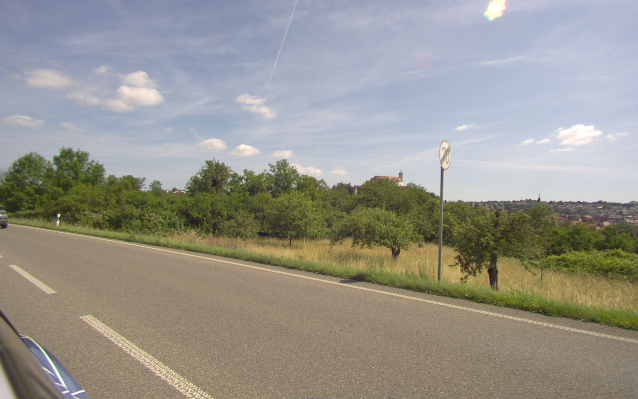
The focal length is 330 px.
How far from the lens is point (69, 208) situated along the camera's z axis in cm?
3435

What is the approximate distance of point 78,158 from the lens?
48.5 meters

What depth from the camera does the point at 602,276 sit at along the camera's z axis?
22.7 meters

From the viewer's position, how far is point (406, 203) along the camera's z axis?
59.7m

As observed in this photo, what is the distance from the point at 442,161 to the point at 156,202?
36521 millimetres

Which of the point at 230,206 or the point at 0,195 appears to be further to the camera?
the point at 0,195

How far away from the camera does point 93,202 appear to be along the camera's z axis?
3741 cm

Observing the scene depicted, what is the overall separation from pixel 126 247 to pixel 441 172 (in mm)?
11055

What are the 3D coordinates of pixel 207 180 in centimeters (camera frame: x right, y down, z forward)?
(-1392, -228, 4342)

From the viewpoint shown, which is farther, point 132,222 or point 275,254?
point 132,222

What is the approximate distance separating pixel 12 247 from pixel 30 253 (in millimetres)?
2684

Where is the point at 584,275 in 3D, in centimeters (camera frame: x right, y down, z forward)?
(1887, 524, 2310)

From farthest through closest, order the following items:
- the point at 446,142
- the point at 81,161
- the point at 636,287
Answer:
1. the point at 81,161
2. the point at 636,287
3. the point at 446,142

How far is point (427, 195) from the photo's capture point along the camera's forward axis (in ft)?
225

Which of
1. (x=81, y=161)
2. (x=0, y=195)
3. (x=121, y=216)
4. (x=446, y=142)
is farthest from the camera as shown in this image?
(x=0, y=195)

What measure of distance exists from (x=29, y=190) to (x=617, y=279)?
75505mm

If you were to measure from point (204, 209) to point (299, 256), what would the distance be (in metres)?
19.2

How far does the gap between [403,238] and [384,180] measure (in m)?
50.6

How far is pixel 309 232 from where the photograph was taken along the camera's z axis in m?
28.8

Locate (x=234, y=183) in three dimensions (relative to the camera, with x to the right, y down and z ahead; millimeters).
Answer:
(-11952, -2244, 49686)

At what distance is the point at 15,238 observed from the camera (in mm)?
15757

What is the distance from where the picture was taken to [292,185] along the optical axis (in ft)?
185

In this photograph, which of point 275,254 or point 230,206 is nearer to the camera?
point 275,254
